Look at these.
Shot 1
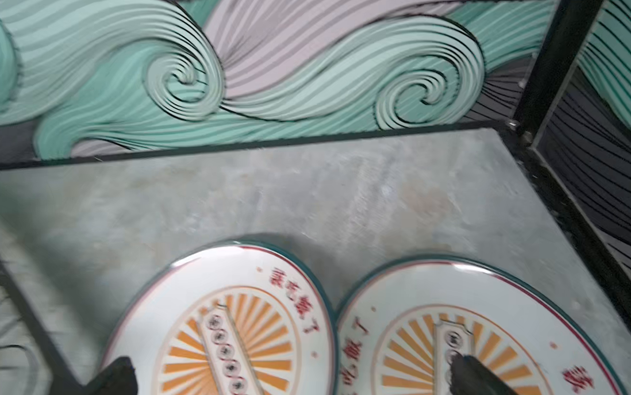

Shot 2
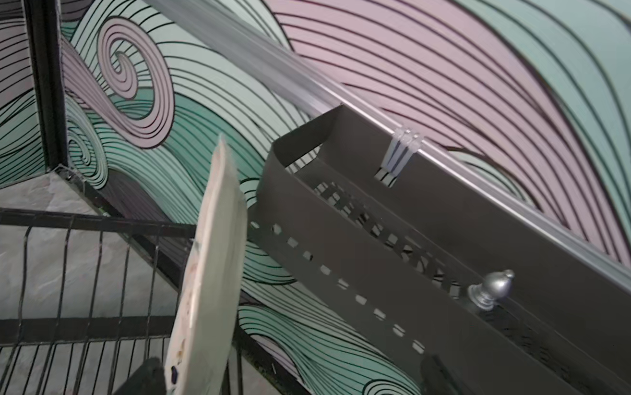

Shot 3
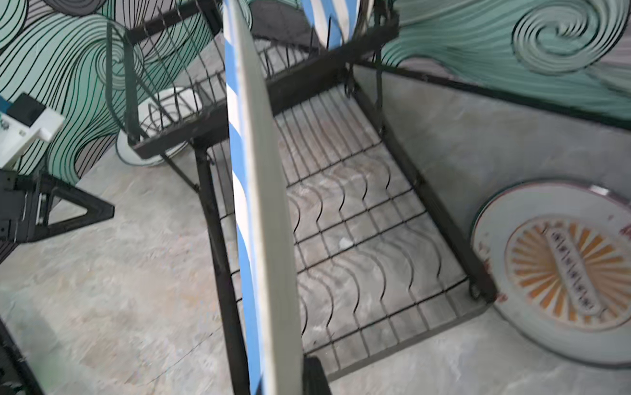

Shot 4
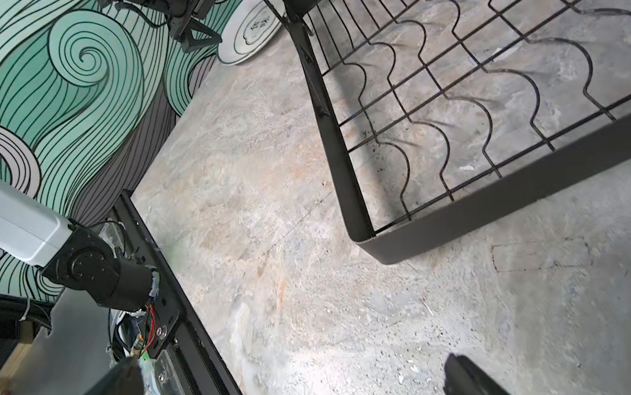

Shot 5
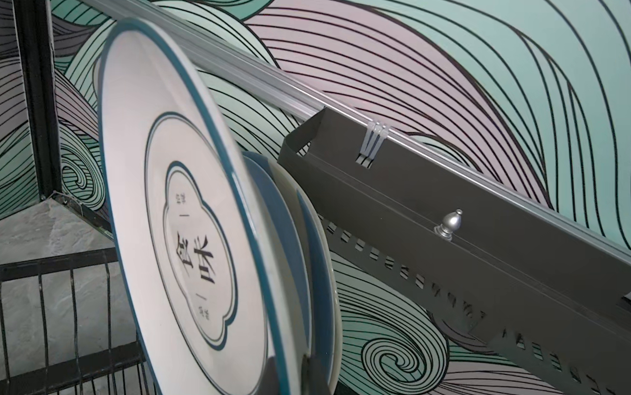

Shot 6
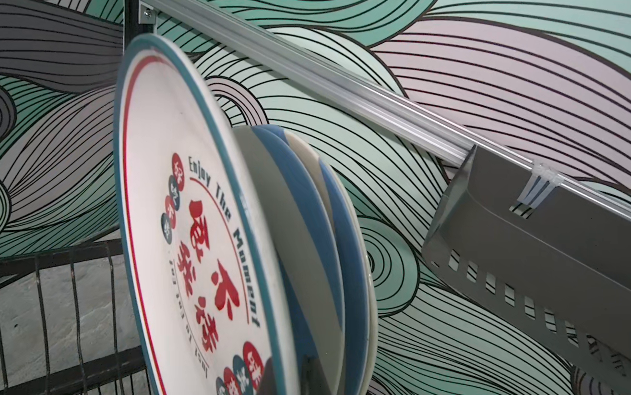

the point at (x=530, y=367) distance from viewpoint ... 42 centimetres
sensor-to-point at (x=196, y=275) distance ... 17 centimetres
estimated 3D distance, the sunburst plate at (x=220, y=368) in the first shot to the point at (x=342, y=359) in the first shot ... 10 centimetres
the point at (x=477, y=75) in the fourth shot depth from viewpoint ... 31 centimetres
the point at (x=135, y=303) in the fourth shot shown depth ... 44 centimetres
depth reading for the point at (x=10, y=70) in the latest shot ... 37 centimetres
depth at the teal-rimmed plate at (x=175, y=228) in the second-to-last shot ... 17 centimetres
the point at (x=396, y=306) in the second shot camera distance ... 18 centimetres
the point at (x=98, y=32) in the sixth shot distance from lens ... 43 centimetres
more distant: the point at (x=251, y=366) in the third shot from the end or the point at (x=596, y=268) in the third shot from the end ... the point at (x=251, y=366) in the third shot from the end
